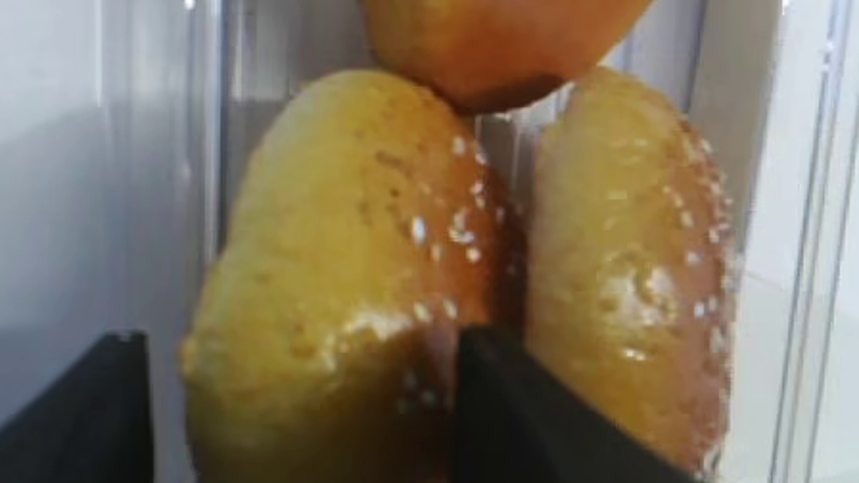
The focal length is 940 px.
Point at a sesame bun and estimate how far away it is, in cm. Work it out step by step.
Position in the image: (376, 240)
Edge pixels: (183, 350), (448, 398)
Span in the image = sqrt((448 - 183)^2 + (398 - 350)^2) = 269 px
Real span ≈ 3.4 cm
Depth = focal length * real span / span in the image = 940 * 3.4 / 269 = 11.9 cm
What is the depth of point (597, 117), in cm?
14.5
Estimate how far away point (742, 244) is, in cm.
23.8
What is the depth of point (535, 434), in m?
0.09
